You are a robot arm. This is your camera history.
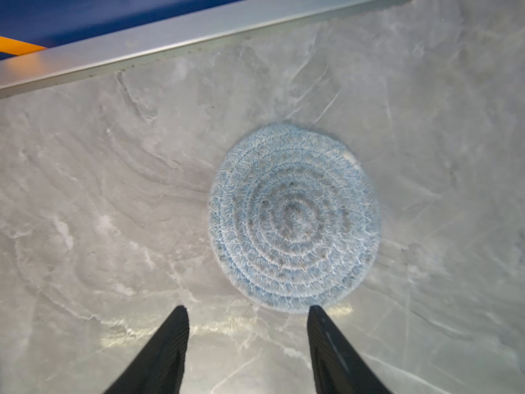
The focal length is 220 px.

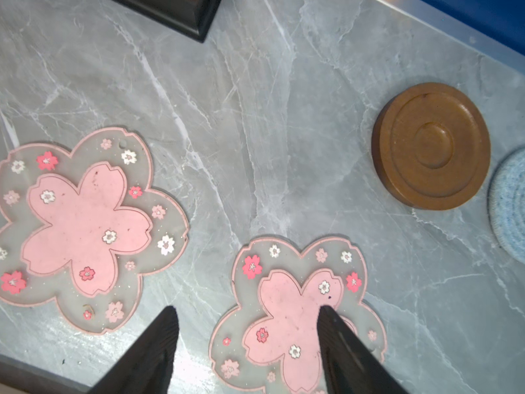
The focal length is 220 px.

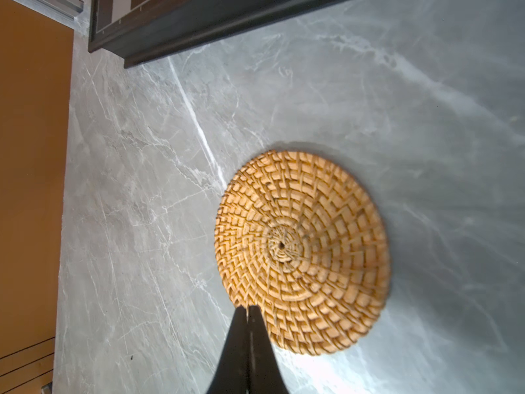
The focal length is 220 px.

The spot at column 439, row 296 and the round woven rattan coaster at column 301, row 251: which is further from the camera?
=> The round woven rattan coaster at column 301, row 251.
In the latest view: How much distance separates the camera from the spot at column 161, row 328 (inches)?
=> About 8.1 in.
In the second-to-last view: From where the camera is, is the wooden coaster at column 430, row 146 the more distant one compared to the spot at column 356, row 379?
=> Yes.
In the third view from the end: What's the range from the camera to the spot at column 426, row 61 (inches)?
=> About 5.7 in.
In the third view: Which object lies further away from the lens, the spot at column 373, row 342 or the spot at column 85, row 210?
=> The spot at column 85, row 210.
